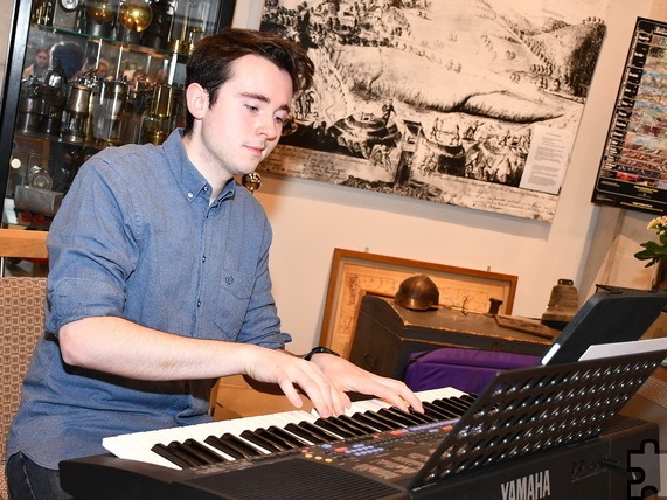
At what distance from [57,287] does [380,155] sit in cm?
324

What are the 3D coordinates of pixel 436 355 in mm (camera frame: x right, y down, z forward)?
(405, 417, 3804)

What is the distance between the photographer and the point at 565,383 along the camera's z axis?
1.52 metres

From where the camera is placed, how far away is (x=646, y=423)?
6.75 feet

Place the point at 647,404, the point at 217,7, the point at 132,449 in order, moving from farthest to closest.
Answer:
1. the point at 217,7
2. the point at 647,404
3. the point at 132,449

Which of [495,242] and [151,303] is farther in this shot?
[495,242]

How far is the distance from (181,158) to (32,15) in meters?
2.38

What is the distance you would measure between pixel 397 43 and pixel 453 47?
30 centimetres

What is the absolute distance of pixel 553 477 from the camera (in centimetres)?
167

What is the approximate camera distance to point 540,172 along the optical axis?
5.17 m

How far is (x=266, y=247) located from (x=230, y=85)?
447mm

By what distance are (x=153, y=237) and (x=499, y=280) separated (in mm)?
3436

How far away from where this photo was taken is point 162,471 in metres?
1.33

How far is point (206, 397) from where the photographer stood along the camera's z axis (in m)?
2.23

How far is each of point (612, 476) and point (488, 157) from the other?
3.38 meters

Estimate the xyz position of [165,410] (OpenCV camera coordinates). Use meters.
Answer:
(-0.37, 0.35, 2.10)

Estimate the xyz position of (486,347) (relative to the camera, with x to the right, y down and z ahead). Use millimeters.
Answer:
(647, 412, 4081)

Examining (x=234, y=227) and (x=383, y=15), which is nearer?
(x=234, y=227)

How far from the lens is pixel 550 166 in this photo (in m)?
5.19

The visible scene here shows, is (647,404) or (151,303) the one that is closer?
(151,303)

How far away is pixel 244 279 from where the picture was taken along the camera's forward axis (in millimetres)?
2307

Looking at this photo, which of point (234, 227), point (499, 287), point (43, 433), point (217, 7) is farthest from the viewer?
point (499, 287)

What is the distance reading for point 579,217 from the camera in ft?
17.6
